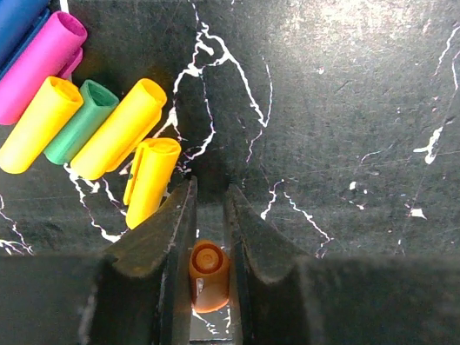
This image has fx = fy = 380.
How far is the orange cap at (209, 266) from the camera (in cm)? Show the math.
Physical size: about 2.2 cm
Edges: (209, 241), (209, 311)
Size in the image = 311 - 241 = 70 px
Distance from the camera = focal length * physical size / size in the image = 380 * 2.2 / 70 = 11.9 cm
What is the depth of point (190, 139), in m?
0.14
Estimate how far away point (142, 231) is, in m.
0.10
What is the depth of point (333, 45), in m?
0.12
